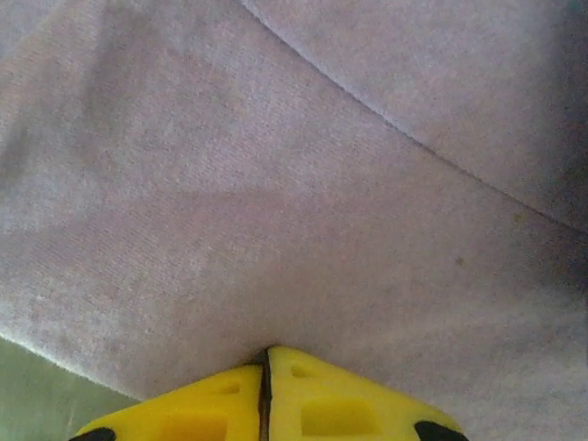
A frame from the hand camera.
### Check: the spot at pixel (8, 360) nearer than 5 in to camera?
Yep

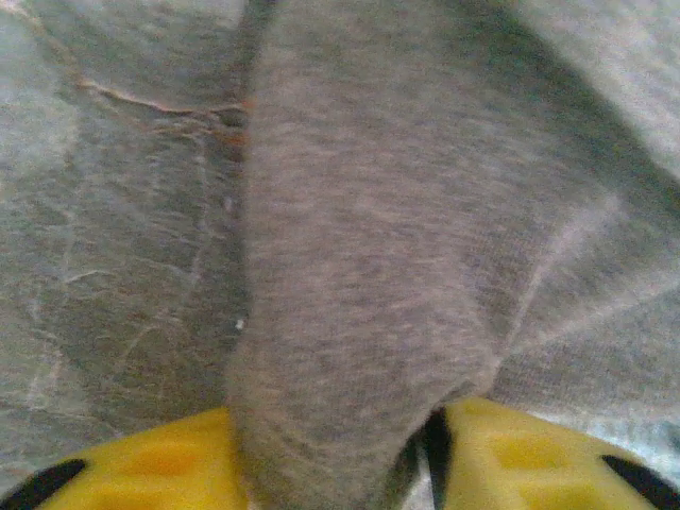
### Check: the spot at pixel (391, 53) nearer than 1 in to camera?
Nope

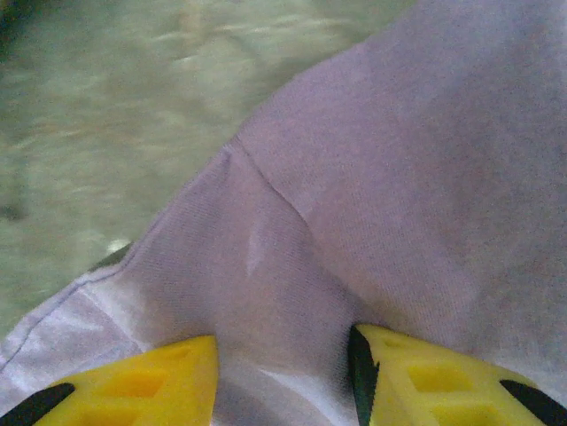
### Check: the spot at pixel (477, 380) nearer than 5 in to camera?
Yep

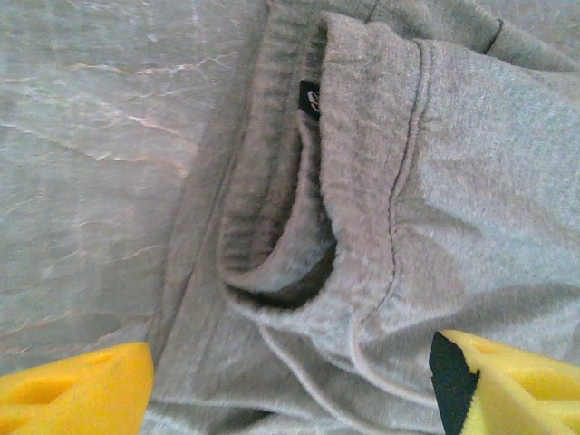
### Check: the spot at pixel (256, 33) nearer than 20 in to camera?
Yep

